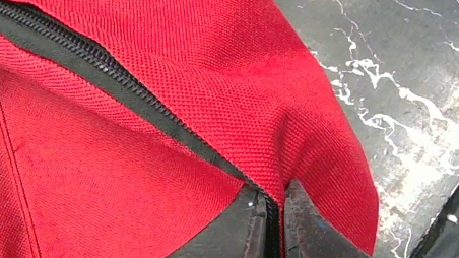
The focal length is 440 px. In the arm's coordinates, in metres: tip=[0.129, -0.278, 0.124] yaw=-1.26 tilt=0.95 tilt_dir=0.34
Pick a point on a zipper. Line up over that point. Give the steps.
Zipper: at (84, 55)
Spot straight below the gripper: (286, 178)
Offset right in the image: about -0.063 m
Offset up in the image: about 0.043 m
Image right, in the arm's axes = (cos(yaw), sin(yaw)) = (cos(-1.26), sin(-1.26)) = (0.306, -0.952)
Image up, in the arm's axes = (-sin(yaw), cos(yaw)) = (0.952, 0.306)
Move = offset right * image right + offset up * image up = -0.063 * (0.306, -0.952) + 0.043 * (0.952, 0.306) = (0.022, 0.073) m
New position = tip + move = (0.129, -0.278) + (0.022, 0.073) = (0.151, -0.205) m
Length of the move = sqrt(0.022^2 + 0.073^2) = 0.076 m
Lined up already (within 0.02 m)? 0.076 >= 0.02, so no
